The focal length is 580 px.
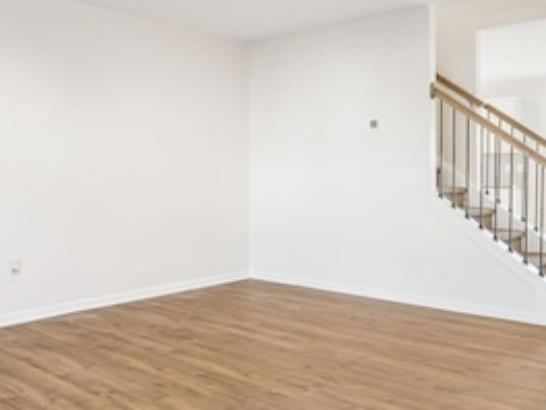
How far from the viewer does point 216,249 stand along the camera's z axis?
20.1 feet

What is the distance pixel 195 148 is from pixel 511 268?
2968mm

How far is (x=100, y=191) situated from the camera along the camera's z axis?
15.9 feet

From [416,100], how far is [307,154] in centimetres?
120

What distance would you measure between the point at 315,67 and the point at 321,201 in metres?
1.35

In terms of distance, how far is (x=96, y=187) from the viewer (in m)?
4.82

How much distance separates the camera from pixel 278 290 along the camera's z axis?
5846 millimetres

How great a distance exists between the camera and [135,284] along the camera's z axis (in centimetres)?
524

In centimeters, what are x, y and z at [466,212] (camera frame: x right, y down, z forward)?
(160, 7, 545)

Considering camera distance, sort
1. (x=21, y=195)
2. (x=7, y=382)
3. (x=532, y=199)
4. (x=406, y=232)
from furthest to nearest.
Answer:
(x=532, y=199) > (x=406, y=232) > (x=21, y=195) > (x=7, y=382)

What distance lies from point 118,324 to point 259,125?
2937 mm

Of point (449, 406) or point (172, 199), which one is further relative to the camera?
point (172, 199)

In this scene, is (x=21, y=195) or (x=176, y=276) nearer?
(x=21, y=195)

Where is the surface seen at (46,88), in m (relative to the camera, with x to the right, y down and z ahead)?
(-1.83, -0.94, 4.39)

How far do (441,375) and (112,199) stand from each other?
2949mm

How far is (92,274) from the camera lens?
4820 mm

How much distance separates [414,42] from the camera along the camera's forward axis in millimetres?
5381

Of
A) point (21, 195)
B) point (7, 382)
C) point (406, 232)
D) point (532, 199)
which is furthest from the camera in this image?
point (532, 199)

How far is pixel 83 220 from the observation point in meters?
4.72

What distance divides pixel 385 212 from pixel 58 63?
3182 millimetres

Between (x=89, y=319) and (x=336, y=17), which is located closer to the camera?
(x=89, y=319)

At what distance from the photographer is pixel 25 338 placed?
150 inches

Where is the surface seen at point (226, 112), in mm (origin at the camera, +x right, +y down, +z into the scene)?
(-544, -986, 6221)
